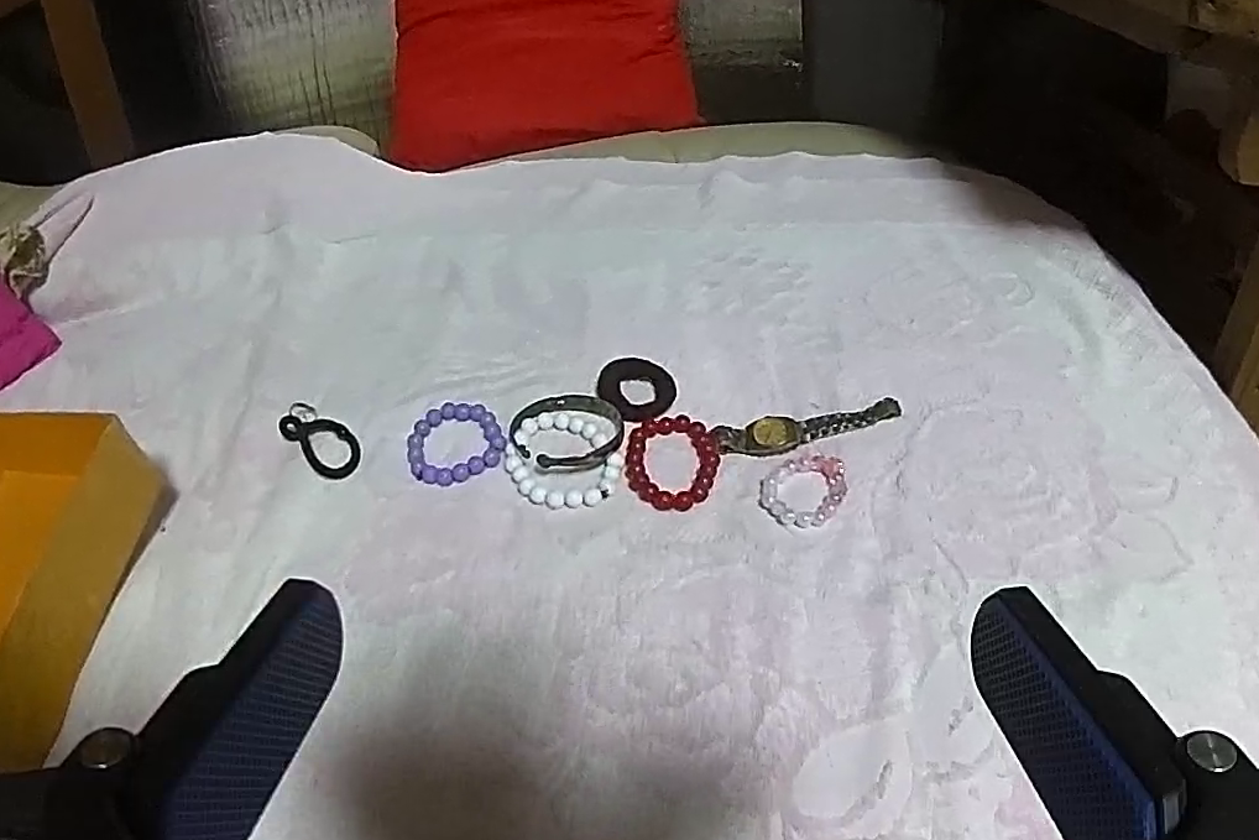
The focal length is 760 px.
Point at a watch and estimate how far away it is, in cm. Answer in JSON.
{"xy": [772, 433], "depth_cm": 41.3}
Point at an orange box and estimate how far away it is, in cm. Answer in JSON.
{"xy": [64, 533], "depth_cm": 31.1}
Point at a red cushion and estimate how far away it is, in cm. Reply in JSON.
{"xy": [538, 31], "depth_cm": 92.2}
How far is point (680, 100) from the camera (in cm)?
94.8
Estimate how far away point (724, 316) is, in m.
0.504
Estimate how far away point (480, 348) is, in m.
0.501
